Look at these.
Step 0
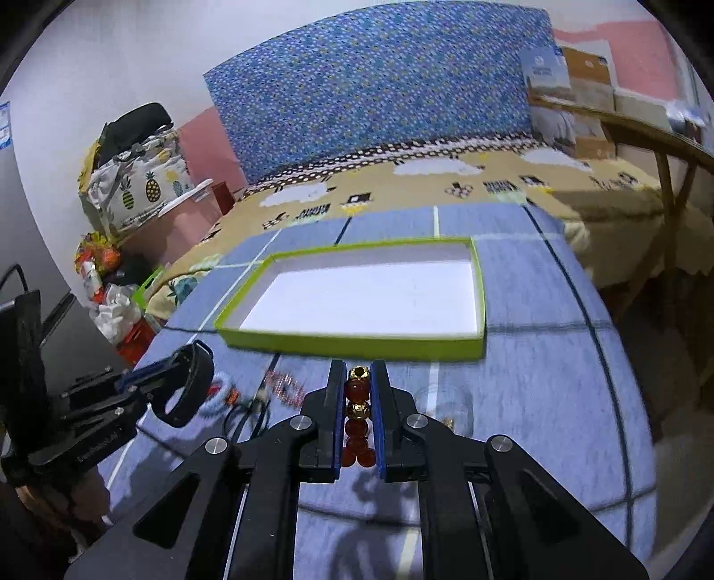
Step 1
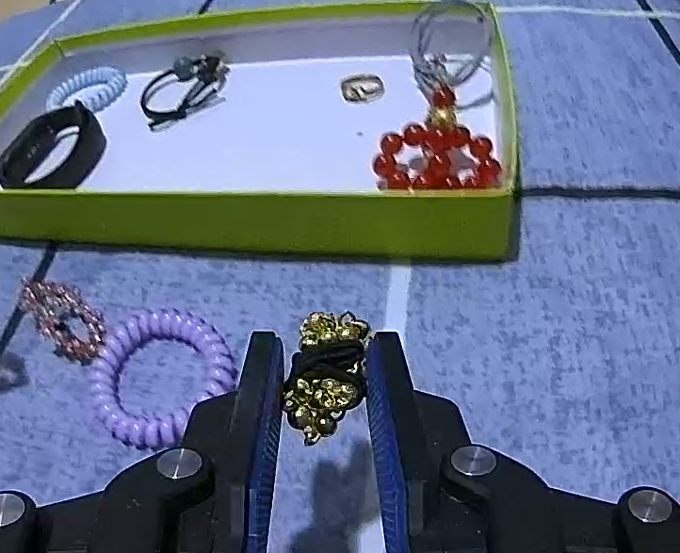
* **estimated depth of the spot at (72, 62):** 33.4 cm
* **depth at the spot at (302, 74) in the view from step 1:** 30.1 cm
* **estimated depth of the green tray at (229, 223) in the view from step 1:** 21.0 cm
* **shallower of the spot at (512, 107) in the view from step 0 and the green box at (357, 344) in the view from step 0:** the green box at (357, 344) in the view from step 0
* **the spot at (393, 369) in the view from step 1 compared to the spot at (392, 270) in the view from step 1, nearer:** the spot at (393, 369) in the view from step 1
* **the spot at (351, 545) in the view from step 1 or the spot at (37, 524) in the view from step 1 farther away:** the spot at (351, 545) in the view from step 1
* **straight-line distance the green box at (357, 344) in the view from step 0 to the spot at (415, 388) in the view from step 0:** 6.0 cm
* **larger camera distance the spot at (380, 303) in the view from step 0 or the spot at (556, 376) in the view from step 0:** the spot at (380, 303) in the view from step 0
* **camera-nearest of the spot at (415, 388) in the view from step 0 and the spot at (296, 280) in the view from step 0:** the spot at (415, 388) in the view from step 0
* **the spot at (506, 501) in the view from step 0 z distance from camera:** 4.1 cm
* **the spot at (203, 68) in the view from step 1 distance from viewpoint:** 31.0 cm
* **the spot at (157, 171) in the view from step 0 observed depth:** 83.7 cm
